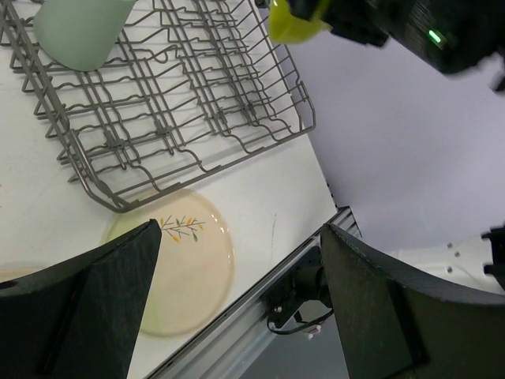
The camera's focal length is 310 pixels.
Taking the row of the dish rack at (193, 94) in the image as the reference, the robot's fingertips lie below it.
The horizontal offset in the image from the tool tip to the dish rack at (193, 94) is 10.0 cm to the left.
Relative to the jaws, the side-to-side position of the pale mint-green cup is 19.6 cm to the left.
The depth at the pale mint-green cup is 34.8 cm.
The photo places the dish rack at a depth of 53.7 cm.
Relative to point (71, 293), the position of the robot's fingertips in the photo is higher.
